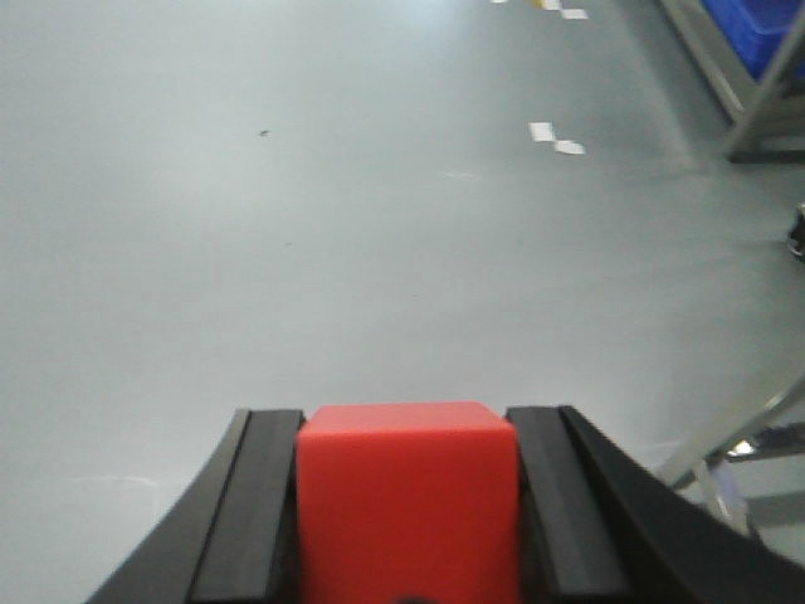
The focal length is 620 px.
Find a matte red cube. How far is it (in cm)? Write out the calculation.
Location: (406, 487)
Edges: (298, 504), (517, 502)
Size in the image = √((517 − 298)² + (504 − 502)²) = 219 px
Real size ≈ 3.7 cm
Distance = focal length × real size / size in the image = 620 × 3.7 / 219 = 10.5 cm
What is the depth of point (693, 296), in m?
1.34
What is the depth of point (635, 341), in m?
1.24
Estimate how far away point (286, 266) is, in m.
1.33
